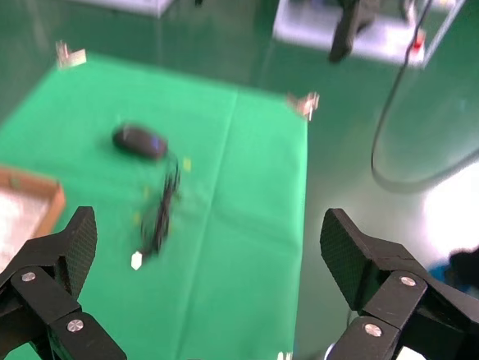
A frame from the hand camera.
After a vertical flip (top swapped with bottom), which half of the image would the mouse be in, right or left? left
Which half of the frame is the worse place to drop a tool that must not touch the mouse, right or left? left
